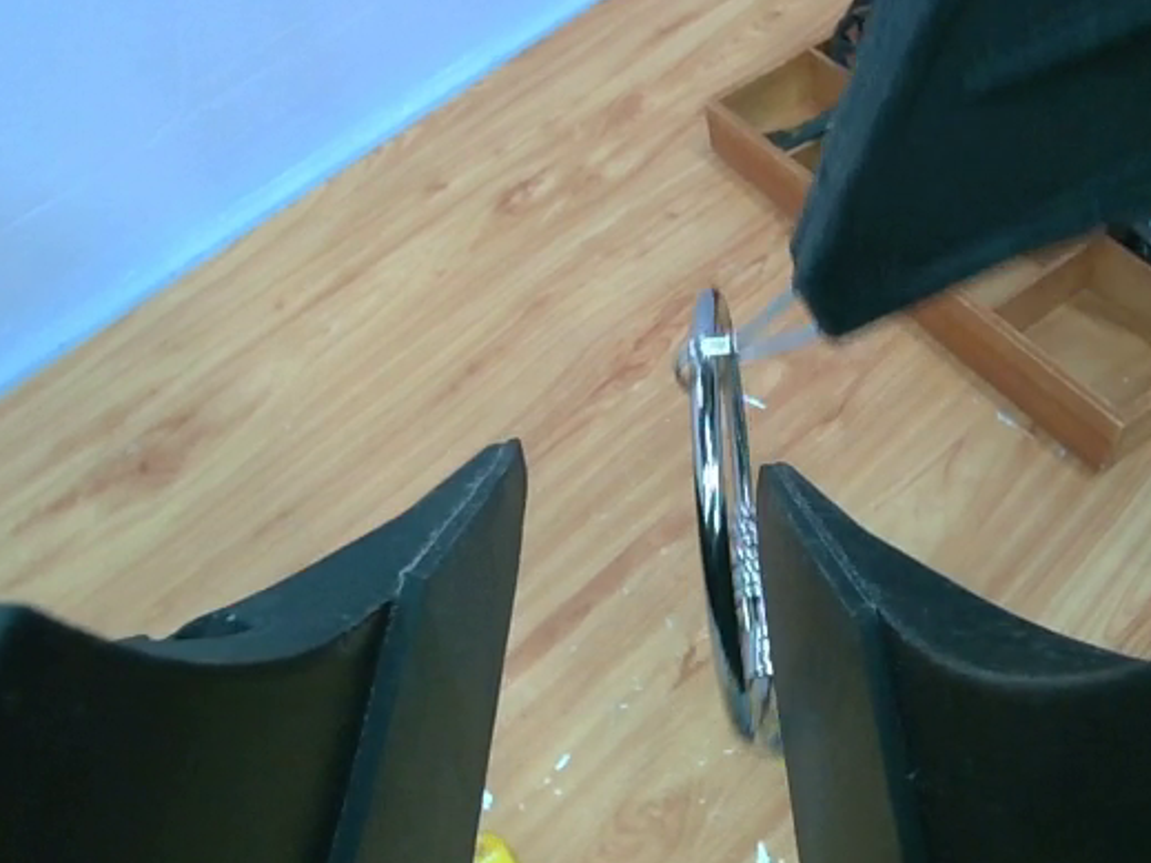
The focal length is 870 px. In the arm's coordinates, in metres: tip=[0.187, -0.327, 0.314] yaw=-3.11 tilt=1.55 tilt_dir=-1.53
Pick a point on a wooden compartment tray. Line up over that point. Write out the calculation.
Wooden compartment tray: at (1096, 342)
Where the gripper would land: (763, 834)
Error right in the image ~ 0.204 m
Error up in the image ~ 0.243 m
Image right, in the arm's axes = (cos(yaw), sin(yaw)) = (cos(-3.11), sin(-3.11)) = (-1.000, -0.032)
Image up, in the arm's axes = (-sin(yaw), cos(yaw)) = (0.032, -1.000)
Move = error right * image right + error up * image up = 0.204 * (-1.000, -0.032) + 0.243 * (0.032, -1.000) = (-0.196, -0.250) m
Target = tip + move = (0.187, -0.327) + (-0.196, -0.250) = (-0.009, -0.577) m
Length of the move = sqrt((-0.196)**2 + (-0.250)**2) = 0.318 m
Lined up before the move (within 0.02 m)? 0.318 >= 0.02, so no
